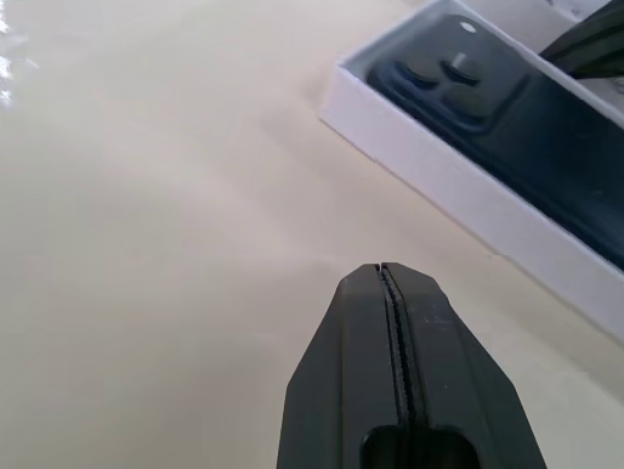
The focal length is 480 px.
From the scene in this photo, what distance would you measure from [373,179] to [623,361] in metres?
0.096

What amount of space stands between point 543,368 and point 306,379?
9.4cm

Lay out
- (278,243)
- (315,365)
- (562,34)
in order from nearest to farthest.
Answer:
(315,365) → (278,243) → (562,34)

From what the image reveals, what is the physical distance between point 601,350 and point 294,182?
107 millimetres

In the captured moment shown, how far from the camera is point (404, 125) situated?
0.145m

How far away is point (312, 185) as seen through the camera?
5.73 inches

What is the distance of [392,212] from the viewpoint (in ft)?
0.486

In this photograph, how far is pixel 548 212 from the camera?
140 millimetres

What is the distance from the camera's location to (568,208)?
141mm

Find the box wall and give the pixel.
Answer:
(482, 202)

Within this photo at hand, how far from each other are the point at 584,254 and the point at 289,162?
92 mm

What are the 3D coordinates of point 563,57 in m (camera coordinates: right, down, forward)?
(0.118, -0.083, 0.217)

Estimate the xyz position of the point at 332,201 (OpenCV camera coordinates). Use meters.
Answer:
(0.006, -0.010, 0.144)

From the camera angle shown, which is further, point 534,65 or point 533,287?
point 534,65

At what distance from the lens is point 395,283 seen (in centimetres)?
8.2

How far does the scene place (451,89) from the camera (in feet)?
0.512

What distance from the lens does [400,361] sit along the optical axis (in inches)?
2.52
